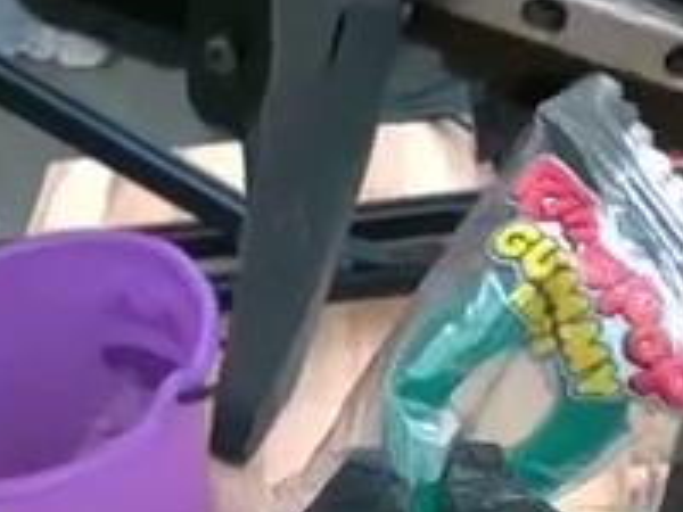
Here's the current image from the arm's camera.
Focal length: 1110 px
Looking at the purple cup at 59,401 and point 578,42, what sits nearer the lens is point 578,42.
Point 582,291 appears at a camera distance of 4.2 inches.
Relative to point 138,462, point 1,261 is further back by 4.2 inches.
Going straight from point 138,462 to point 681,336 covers 15.0 inches.
